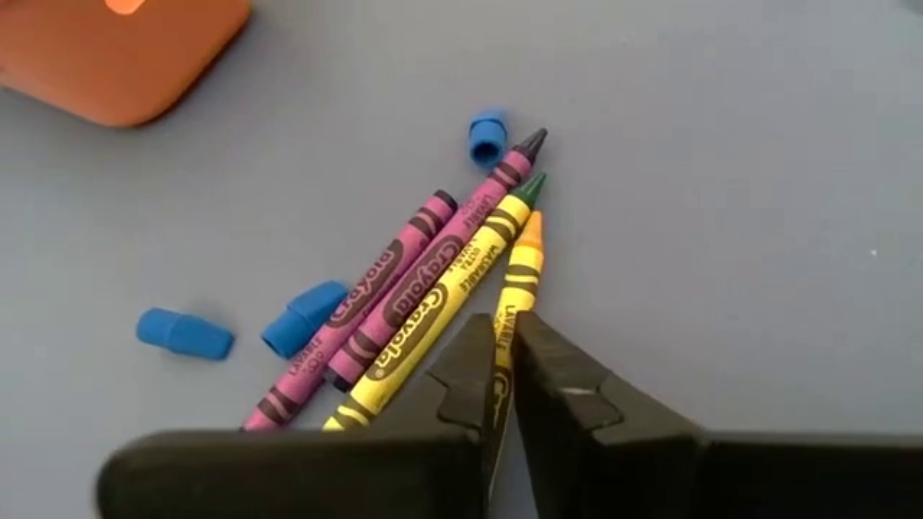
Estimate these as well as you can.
The gold-orange crayon @ (522, 253) lies roughly 24 mm from the fingertips.
